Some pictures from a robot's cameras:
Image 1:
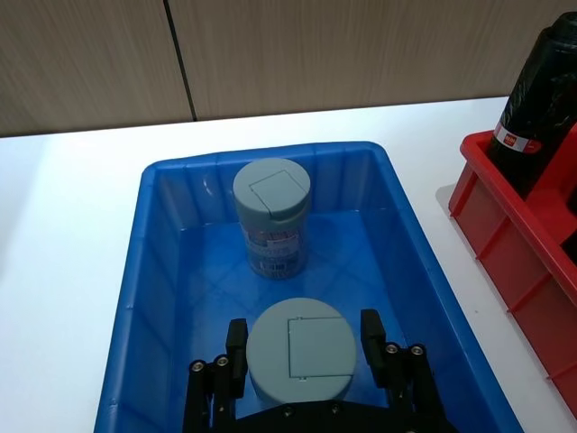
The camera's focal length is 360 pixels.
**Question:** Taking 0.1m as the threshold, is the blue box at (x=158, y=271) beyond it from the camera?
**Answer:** Yep

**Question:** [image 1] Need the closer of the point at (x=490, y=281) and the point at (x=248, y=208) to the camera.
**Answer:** The point at (x=248, y=208)

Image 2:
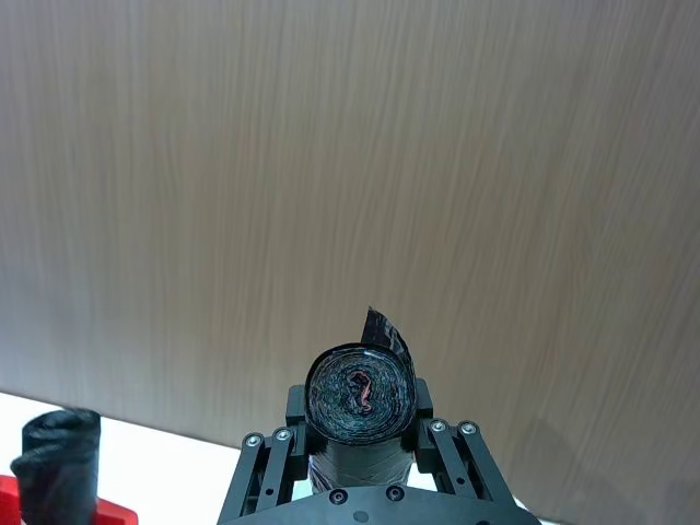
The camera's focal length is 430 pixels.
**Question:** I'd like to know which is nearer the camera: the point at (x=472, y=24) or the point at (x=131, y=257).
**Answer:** The point at (x=472, y=24)

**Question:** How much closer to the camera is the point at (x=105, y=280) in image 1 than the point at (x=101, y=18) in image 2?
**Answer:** 0.109m

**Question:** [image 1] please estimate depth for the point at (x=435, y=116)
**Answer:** 0.422m

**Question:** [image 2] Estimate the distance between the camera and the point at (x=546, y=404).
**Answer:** 0.434m

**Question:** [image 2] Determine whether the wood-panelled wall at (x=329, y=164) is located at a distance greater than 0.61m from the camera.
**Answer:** Nope

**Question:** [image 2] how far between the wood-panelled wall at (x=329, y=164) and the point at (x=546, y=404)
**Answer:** 0.322m

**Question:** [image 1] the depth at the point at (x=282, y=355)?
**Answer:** 0.158m

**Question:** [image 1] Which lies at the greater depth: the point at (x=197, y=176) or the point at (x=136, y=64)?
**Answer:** The point at (x=136, y=64)

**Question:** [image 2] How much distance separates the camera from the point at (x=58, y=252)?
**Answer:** 0.466m

